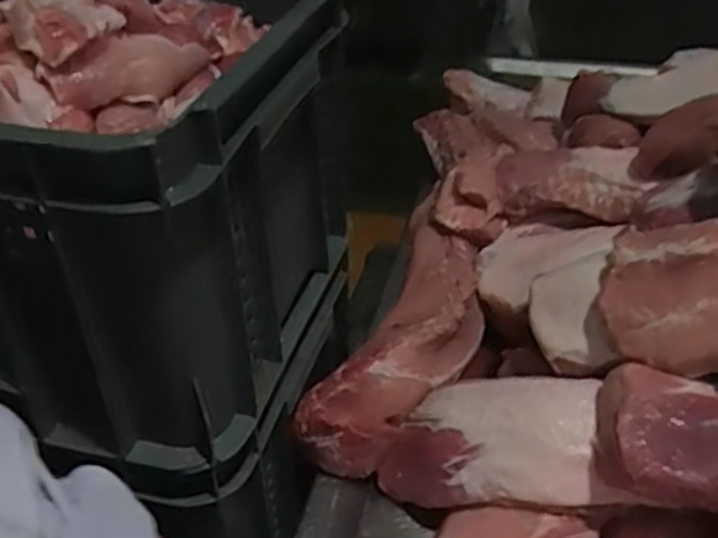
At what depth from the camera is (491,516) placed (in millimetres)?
618

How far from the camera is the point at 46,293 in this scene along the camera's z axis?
0.461 metres

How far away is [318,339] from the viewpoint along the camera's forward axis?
0.671m

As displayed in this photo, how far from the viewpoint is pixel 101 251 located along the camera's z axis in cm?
40.9

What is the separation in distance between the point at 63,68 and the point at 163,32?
7.4cm

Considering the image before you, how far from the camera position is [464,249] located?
896mm

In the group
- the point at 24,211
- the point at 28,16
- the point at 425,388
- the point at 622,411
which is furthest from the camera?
the point at 425,388

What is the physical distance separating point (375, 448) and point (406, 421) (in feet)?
0.130

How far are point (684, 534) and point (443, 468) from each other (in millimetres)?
200

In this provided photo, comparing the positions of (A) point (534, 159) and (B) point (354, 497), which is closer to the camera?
(B) point (354, 497)

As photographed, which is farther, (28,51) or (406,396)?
(406,396)

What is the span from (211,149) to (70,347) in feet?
0.545

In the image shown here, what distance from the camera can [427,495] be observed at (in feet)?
2.123

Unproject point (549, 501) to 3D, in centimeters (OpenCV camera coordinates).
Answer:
(15.3, 18.7, 59.7)

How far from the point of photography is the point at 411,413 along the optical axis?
2.269 feet

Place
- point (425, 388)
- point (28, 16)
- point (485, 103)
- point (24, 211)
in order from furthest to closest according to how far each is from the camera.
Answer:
point (485, 103), point (425, 388), point (28, 16), point (24, 211)

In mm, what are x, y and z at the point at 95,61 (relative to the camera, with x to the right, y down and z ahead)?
(-169, -133, 476)

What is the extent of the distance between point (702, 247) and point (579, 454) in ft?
0.645

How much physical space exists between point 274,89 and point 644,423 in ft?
1.193

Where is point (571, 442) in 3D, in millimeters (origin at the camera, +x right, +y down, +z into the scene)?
(172, 140, 601)

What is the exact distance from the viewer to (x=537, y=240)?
87.9 centimetres

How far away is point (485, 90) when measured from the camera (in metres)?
1.312

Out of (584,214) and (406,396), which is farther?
(584,214)
